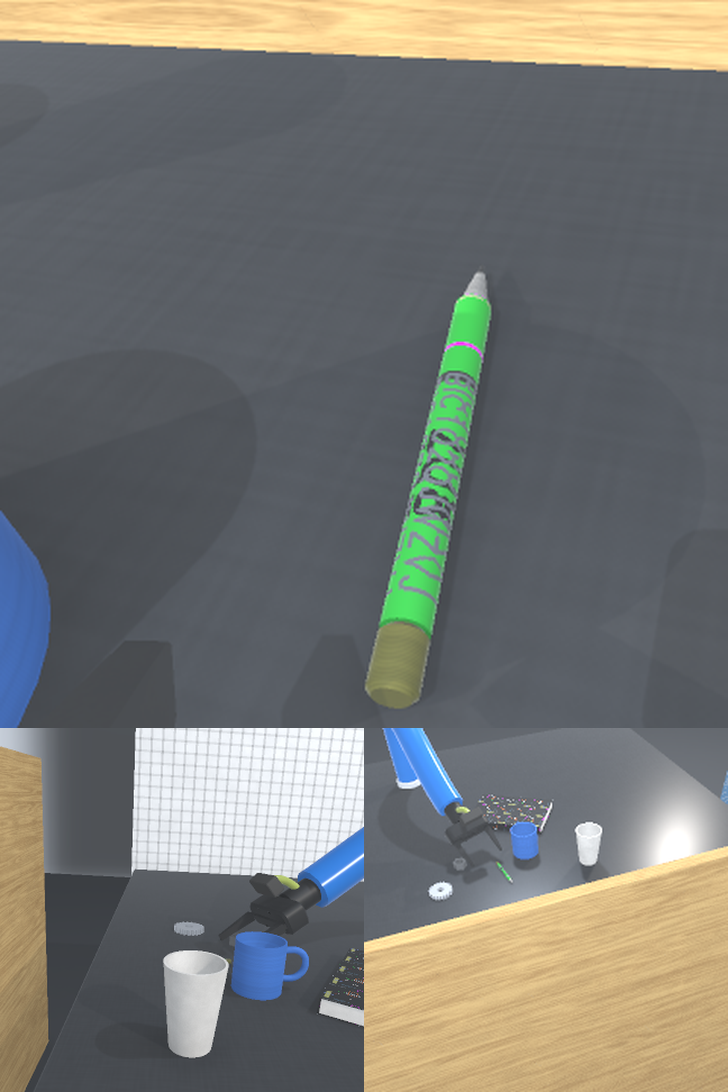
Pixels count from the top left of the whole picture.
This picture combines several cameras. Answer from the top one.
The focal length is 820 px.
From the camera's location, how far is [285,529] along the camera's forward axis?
152mm

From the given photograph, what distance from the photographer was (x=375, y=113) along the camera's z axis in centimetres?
27.0

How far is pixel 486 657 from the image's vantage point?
0.127 metres

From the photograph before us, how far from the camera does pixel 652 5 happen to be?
55.9 cm

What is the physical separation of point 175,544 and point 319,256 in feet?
0.287

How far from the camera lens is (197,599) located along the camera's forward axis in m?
0.145

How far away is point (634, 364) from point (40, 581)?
119mm

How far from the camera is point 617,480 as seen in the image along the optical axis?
0.146 meters

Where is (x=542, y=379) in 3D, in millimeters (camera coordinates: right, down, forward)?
(37, 3, 168)

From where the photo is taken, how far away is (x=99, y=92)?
1.037 ft

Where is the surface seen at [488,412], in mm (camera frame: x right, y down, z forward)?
(25, 10, 164)

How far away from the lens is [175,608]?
0.144 m

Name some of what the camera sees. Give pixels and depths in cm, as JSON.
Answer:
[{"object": "pen", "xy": [430, 511], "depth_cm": 13.9}]
